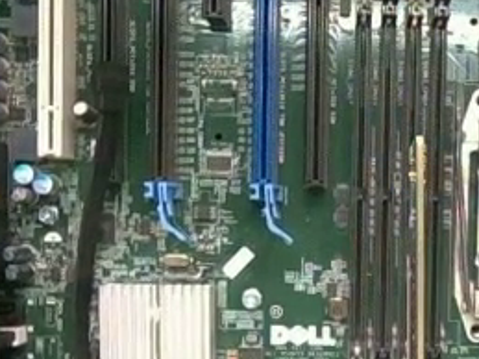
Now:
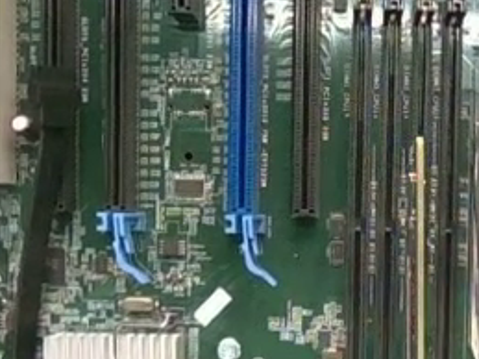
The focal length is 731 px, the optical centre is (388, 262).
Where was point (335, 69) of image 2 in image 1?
[341, 64]
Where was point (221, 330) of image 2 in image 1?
[245, 282]
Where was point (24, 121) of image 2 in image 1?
[84, 106]
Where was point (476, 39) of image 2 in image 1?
[459, 39]
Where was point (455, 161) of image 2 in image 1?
[441, 141]
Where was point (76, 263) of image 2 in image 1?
[124, 226]
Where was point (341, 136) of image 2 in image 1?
[346, 119]
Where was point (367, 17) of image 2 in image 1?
[367, 21]
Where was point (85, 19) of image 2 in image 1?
[133, 22]
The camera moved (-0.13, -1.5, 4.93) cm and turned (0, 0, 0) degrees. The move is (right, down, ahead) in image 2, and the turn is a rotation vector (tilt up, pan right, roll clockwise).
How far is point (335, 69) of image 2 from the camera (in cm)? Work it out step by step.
In image 1: (341, 64)
Lens distortion: small
Corrected for the turn = (341, 64) rotated by (0, 0, 0) degrees = (341, 64)
Shift in x = 341 − 335 = 6 px, too small to triangulate
Depth ≈ 24.7 cm
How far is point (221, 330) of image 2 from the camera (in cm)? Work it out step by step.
In image 1: (245, 282)
Lens distortion: small
Corrected for the turn = (245, 282) rotated by (0, 0, 0) degrees = (245, 282)
Shift in y = 282 − 330 = -48 px
Pixels from centre = 282 − 262 = 20 px
Depth = (focal length × move down − pixels from centre × move ahead) ÷ shift = (731 × (-1.5) − 20 × 4.93) ÷ (-48) = (-1096.5 − 98.6) ÷ (-48) = -1195.1 ÷ (-48) = 24.9 cm
